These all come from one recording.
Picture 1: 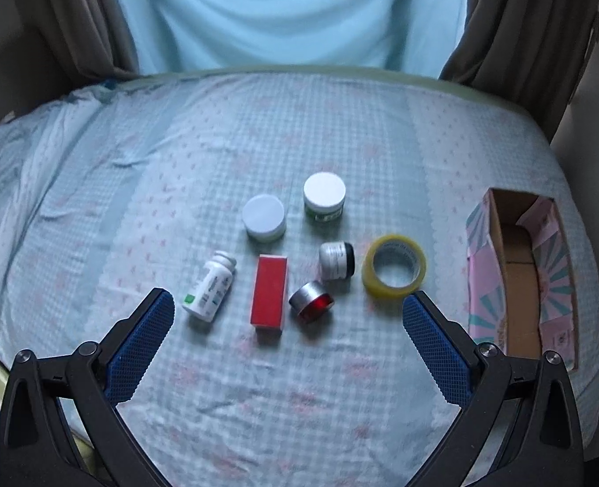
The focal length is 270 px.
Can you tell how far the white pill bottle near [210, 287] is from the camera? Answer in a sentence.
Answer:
From the viewpoint of this photo, the white pill bottle near [210, 287] is 369 millimetres away.
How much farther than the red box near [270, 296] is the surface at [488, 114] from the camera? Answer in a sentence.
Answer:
Relative to the red box near [270, 296], the surface at [488, 114] is further back by 187 millimetres.
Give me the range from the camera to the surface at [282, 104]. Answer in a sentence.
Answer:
The surface at [282, 104] appears at a camera distance of 590 millimetres.
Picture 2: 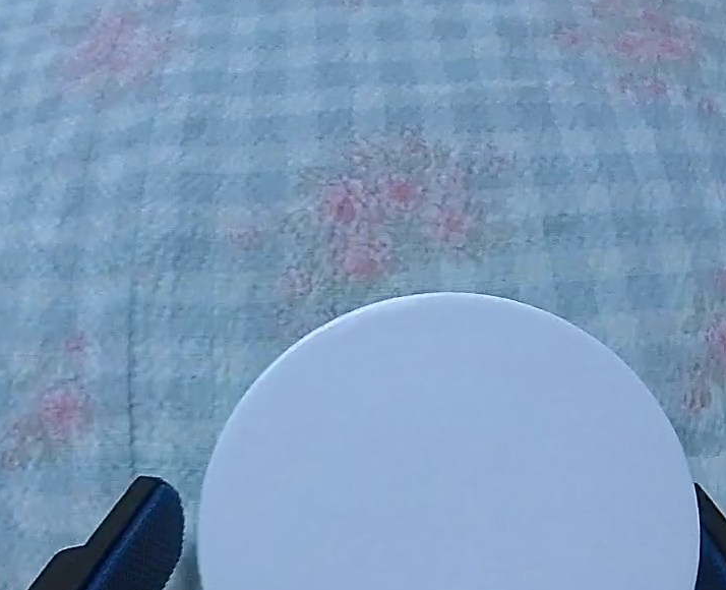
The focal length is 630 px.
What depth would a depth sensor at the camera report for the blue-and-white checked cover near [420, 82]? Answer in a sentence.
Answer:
Judging by eye, the blue-and-white checked cover near [420, 82] is 166 millimetres from the camera.
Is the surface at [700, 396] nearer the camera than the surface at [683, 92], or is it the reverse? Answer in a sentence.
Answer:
Of the surface at [700, 396] and the surface at [683, 92], the lower depth value goes to the surface at [700, 396].
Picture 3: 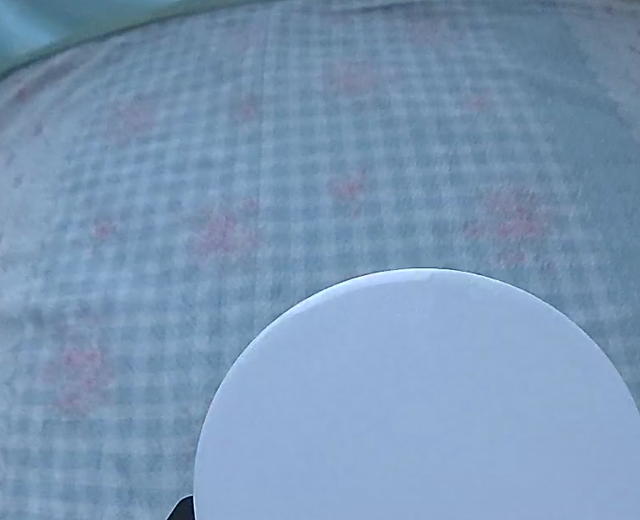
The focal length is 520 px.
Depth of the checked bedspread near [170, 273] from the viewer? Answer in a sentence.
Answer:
The checked bedspread near [170, 273] has a depth from the camera of 294 millimetres.
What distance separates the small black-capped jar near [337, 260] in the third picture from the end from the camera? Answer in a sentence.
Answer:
The range from the camera to the small black-capped jar near [337, 260] in the third picture from the end is 376 millimetres.
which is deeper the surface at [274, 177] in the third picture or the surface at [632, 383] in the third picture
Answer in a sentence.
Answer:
Of the two, the surface at [274, 177] in the third picture and the surface at [632, 383] in the third picture, the farther is the surface at [274, 177] in the third picture.
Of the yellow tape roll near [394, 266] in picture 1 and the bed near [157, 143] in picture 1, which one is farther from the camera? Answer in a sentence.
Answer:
Of the bed near [157, 143] in picture 1 and the yellow tape roll near [394, 266] in picture 1, the camera is farther from the bed.
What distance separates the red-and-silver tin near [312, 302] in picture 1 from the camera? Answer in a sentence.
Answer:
The red-and-silver tin near [312, 302] in picture 1 sits 351 millimetres from the camera.
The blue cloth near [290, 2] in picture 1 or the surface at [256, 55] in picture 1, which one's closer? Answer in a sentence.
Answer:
Between the surface at [256, 55] in picture 1 and the blue cloth near [290, 2] in picture 1, the one that comes first in depth is the blue cloth near [290, 2] in picture 1.
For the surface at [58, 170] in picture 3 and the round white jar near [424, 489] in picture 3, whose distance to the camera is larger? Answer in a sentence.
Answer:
Of the surface at [58, 170] in picture 3 and the round white jar near [424, 489] in picture 3, the one sitting further away is the surface at [58, 170] in picture 3.
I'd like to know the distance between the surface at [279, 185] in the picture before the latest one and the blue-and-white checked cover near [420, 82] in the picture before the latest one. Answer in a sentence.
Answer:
The segment joining the surface at [279, 185] in the picture before the latest one and the blue-and-white checked cover near [420, 82] in the picture before the latest one has a length of 49 millimetres.
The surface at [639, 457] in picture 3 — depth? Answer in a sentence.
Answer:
Measured from the camera, the surface at [639, 457] in picture 3 is 60 millimetres away.
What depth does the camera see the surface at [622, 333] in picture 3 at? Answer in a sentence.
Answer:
Looking through the camera, the surface at [622, 333] in picture 3 is about 233 millimetres away.
